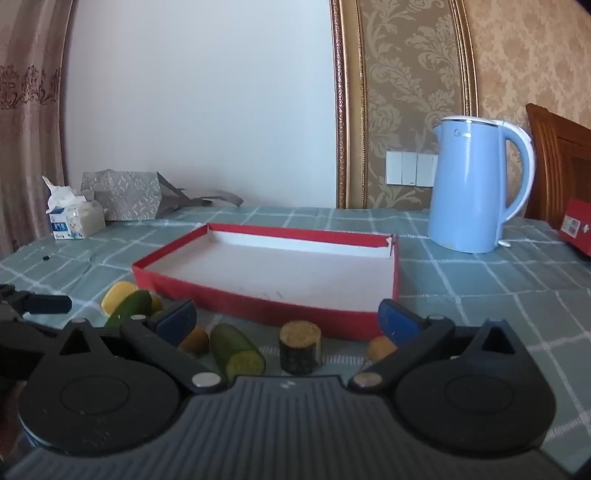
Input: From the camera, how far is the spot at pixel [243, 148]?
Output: 83.3 centimetres.
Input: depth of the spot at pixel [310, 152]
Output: 79.7 centimetres.
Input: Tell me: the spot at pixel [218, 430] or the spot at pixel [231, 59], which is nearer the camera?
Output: The spot at pixel [218, 430].
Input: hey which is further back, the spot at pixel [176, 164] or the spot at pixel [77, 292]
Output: The spot at pixel [176, 164].
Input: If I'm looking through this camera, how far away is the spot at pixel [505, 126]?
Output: 32.6 centimetres.
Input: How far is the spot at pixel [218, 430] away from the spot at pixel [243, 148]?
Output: 85.8 centimetres.
